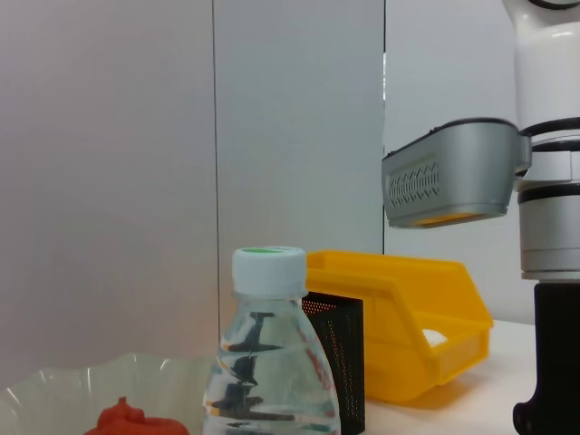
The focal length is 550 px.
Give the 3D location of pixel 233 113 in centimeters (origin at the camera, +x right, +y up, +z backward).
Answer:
(-6.0, 12.7, -66.0)

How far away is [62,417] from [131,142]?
0.260 meters

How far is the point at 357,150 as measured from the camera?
884mm

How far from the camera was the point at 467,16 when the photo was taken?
0.861 meters

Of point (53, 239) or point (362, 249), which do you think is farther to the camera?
point (362, 249)

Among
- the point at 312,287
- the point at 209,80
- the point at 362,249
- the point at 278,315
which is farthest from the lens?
the point at 362,249

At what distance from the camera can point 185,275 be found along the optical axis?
61.1cm

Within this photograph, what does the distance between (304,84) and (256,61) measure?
0.338ft

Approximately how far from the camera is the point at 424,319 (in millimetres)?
618

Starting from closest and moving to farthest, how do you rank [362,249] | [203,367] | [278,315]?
[278,315], [203,367], [362,249]

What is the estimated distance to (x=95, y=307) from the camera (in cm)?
52.8

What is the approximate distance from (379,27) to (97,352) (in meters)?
0.685

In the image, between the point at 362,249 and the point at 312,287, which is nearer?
the point at 312,287

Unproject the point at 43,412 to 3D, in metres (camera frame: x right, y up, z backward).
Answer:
(-0.184, -0.148, -0.428)

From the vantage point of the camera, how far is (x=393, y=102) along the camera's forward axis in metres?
0.937

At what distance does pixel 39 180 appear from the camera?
0.481 meters

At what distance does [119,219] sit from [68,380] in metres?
0.158

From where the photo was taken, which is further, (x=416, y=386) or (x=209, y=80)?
(x=209, y=80)

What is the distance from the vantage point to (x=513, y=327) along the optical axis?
79.8 centimetres

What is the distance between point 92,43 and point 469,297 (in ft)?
1.485

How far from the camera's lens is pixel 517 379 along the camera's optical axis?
23.14 inches

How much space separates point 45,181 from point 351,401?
320 millimetres

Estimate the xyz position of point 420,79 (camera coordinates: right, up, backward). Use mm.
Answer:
(223, 231, -909)
